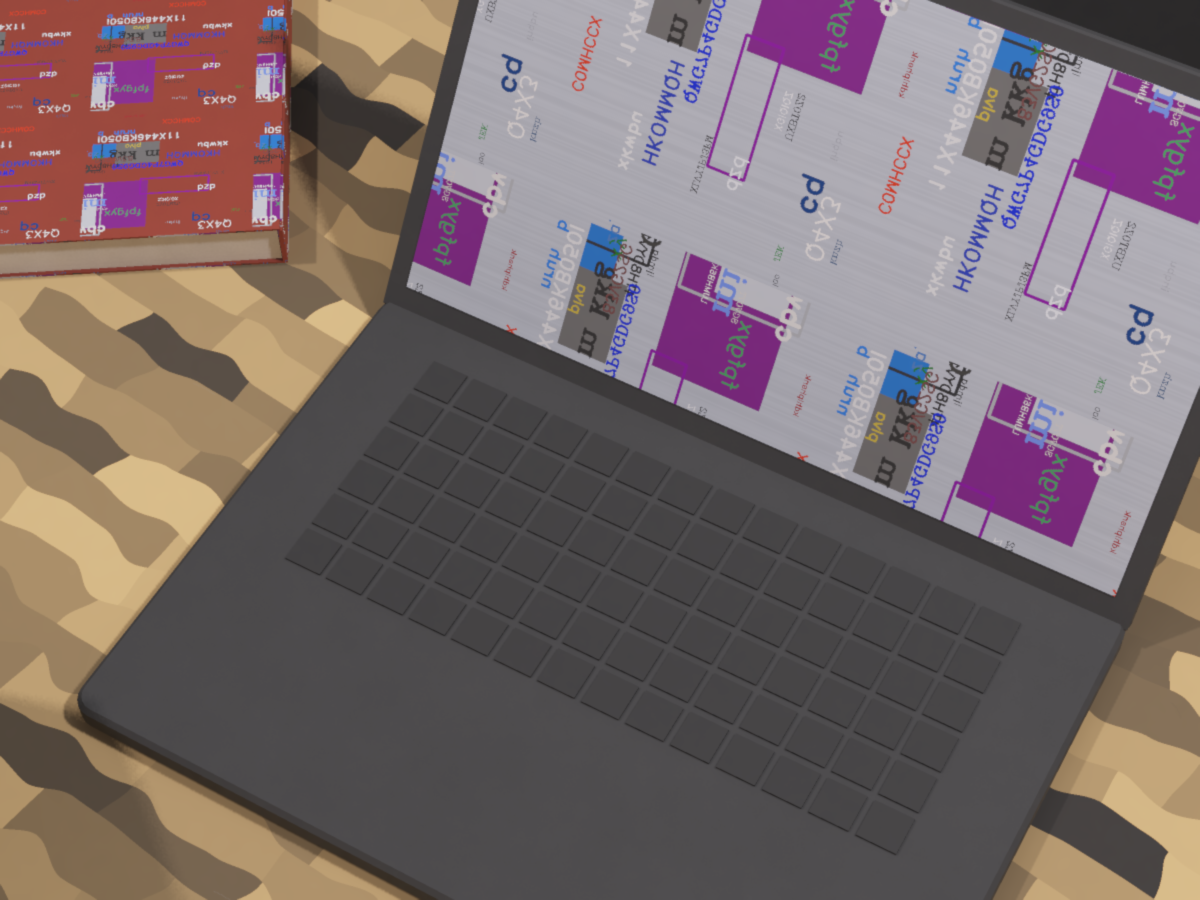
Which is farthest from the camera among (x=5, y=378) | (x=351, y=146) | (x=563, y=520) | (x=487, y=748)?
(x=351, y=146)

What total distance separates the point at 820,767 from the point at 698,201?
0.226 metres

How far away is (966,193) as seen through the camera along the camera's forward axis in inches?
35.75

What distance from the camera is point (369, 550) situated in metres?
0.953

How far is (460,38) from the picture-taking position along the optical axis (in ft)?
3.213

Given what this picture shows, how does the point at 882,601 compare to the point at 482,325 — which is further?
the point at 482,325

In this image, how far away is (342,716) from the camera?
910mm

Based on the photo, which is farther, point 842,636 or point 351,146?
point 351,146

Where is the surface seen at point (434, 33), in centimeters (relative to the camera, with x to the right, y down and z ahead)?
(-7.7, -19.4, 113.6)

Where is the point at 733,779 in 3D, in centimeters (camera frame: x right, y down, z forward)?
(4.9, 12.1, 89.2)

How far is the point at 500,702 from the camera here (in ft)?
2.993

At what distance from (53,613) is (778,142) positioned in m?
0.336

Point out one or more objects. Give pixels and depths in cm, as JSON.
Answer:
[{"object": "laptop", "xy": [713, 463], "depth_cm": 97.5}]

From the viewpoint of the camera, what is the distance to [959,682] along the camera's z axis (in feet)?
2.999

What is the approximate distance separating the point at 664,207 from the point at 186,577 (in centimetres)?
23.7

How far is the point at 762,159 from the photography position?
0.938 metres

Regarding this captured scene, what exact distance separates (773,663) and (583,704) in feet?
0.242

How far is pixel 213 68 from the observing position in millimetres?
1094
